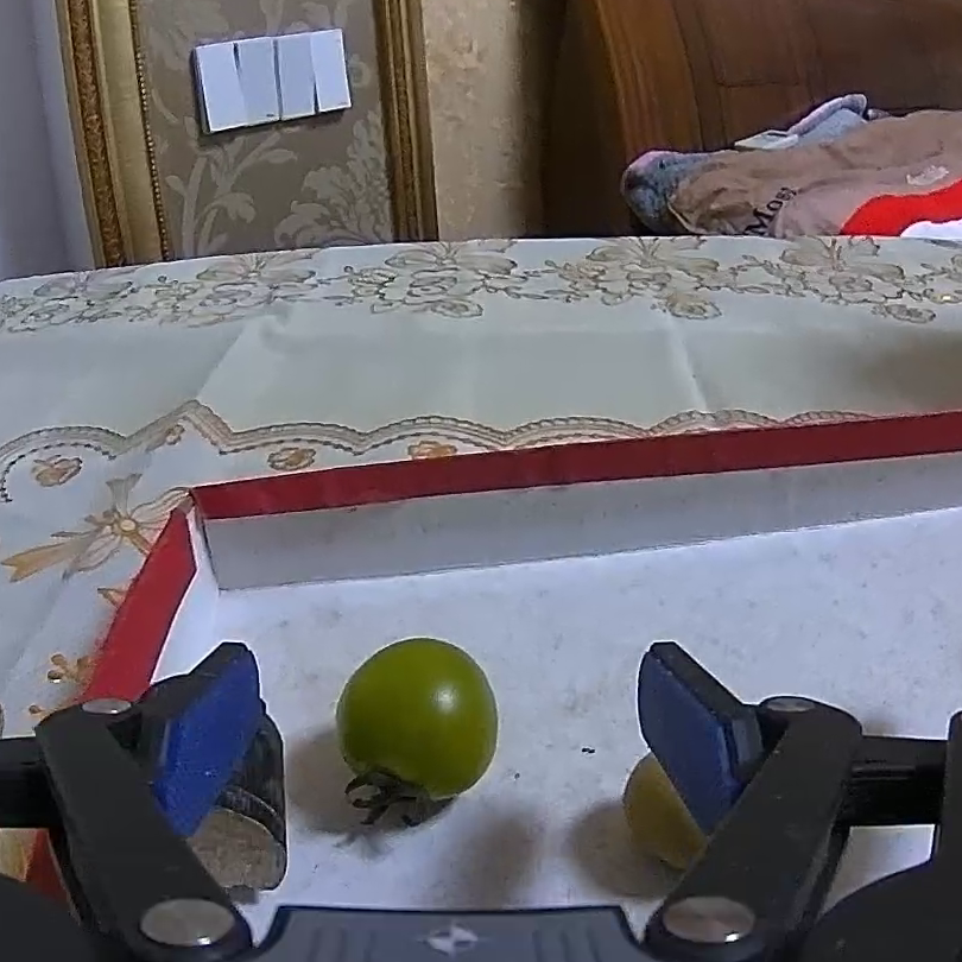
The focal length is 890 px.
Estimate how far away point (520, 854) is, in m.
0.169
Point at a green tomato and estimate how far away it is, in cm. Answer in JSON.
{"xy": [417, 719], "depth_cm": 17.0}
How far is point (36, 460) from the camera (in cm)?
33.4
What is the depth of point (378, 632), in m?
0.231
